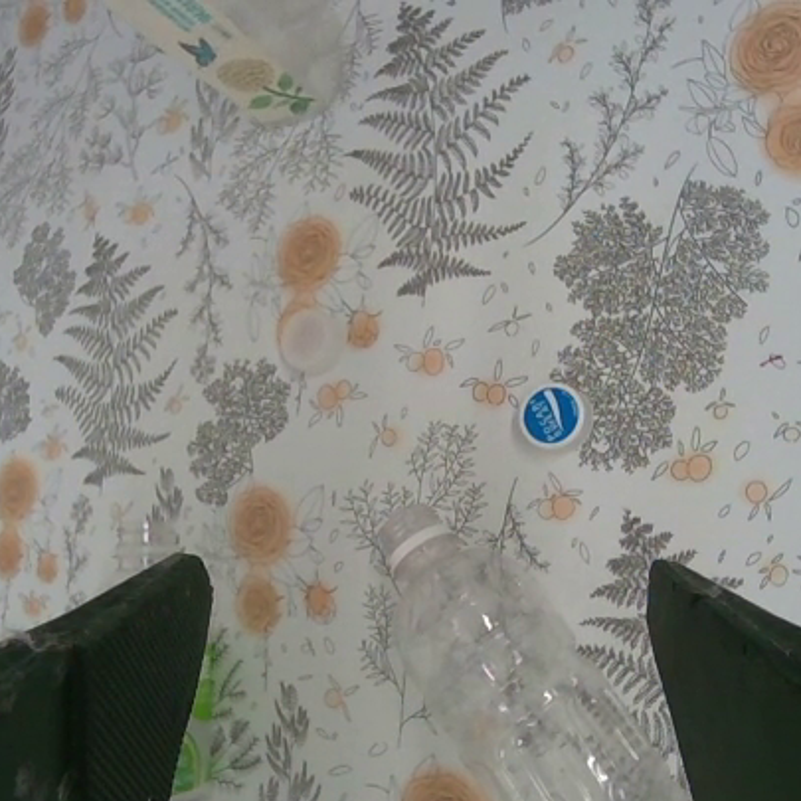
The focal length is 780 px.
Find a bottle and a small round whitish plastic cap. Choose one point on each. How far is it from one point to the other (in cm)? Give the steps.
Bottle: pixel (580, 786), depth ≈ 33.1 cm
Small round whitish plastic cap: pixel (554, 416), depth ≈ 33.4 cm
Gap across the image ≈ 15.9 cm
Depth gap = 33.4 - 33.1 = 0.3 cm
Distance = sqrt(gap across the image^2 + depth gap^2) = sqrt(15.9^2 + 0.3^2) = 15.9 cm
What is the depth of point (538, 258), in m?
0.359
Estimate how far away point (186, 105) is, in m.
0.461
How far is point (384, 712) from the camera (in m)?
0.374
